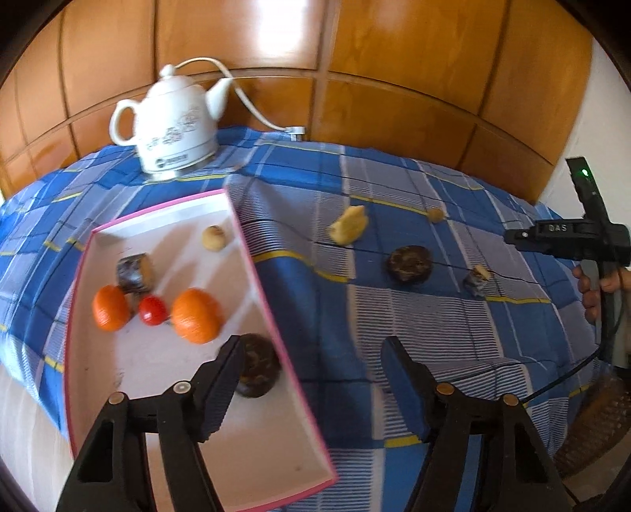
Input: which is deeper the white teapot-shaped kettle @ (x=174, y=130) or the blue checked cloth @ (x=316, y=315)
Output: the white teapot-shaped kettle
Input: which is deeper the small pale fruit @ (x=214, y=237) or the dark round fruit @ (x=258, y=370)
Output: the small pale fruit
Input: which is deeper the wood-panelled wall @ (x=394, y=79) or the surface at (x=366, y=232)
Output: the wood-panelled wall @ (x=394, y=79)
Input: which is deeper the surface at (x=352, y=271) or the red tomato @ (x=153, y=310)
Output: the surface at (x=352, y=271)
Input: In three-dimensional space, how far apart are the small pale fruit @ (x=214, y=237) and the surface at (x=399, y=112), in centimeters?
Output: 47.7 cm
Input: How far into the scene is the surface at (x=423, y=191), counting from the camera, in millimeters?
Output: 384 mm
